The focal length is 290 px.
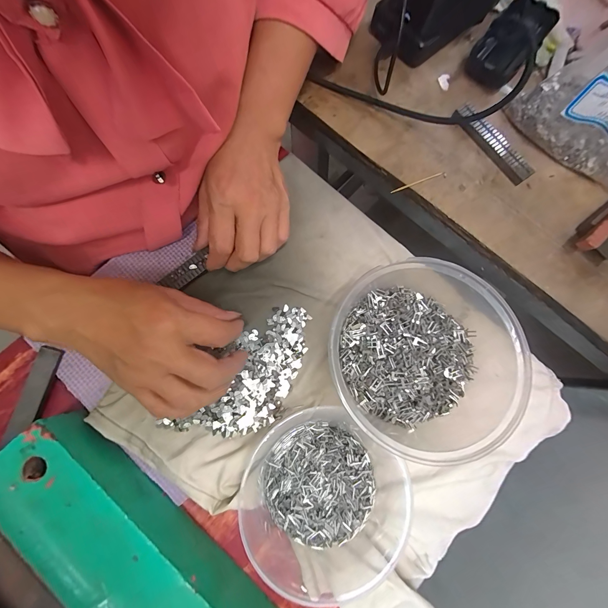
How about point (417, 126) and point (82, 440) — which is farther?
point (417, 126)

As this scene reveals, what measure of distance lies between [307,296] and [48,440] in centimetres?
21.8

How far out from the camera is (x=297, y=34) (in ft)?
0.754

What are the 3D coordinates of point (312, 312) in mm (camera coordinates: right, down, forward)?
(8, 8, 272)

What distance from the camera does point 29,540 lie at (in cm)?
17.6

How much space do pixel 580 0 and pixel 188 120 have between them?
16.28 inches

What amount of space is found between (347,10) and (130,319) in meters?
0.304

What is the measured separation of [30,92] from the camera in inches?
5.71

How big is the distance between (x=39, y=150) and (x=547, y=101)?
0.416 meters

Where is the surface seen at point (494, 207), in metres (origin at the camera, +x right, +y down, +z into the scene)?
(0.185, -0.094, 0.280)

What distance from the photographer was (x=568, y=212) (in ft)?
0.931

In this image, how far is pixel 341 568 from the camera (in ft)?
0.722

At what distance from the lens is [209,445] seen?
0.779 ft

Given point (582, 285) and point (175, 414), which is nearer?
point (175, 414)

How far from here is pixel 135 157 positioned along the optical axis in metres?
0.201

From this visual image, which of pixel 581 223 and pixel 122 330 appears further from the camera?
pixel 581 223

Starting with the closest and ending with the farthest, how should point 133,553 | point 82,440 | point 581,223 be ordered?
point 133,553, point 82,440, point 581,223

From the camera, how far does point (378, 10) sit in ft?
0.993

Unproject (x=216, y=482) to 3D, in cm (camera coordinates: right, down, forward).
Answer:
(-7.0, 14.3, 23.0)

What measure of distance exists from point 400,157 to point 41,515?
399mm

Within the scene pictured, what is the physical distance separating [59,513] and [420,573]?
0.272m

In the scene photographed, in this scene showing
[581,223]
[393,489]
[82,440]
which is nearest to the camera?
[82,440]

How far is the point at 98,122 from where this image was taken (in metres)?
0.177
